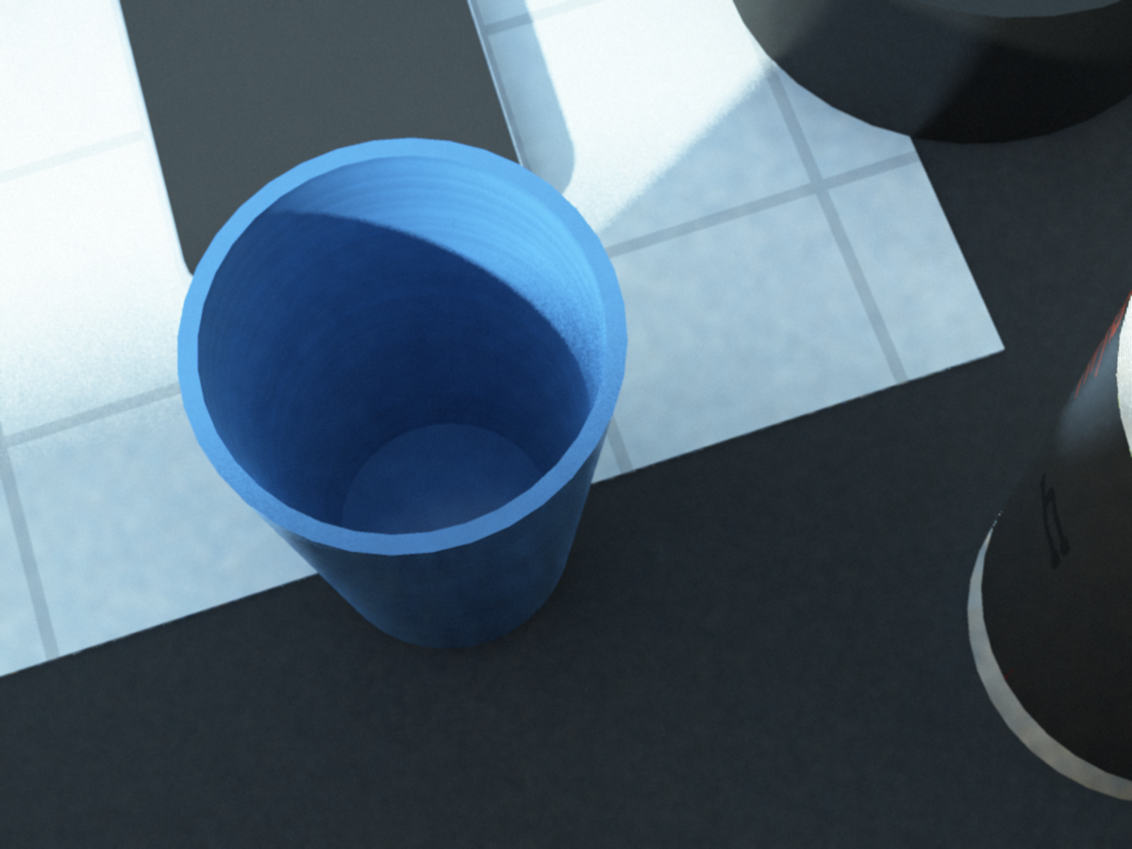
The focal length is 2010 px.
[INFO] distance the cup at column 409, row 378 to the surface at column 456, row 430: 2cm
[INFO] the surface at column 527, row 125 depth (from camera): 41cm
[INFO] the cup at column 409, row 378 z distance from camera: 37cm
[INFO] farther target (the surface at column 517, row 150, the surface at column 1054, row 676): The surface at column 517, row 150
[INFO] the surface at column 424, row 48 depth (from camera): 41cm
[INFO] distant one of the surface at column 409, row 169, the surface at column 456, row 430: The surface at column 456, row 430
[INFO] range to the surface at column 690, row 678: 37cm
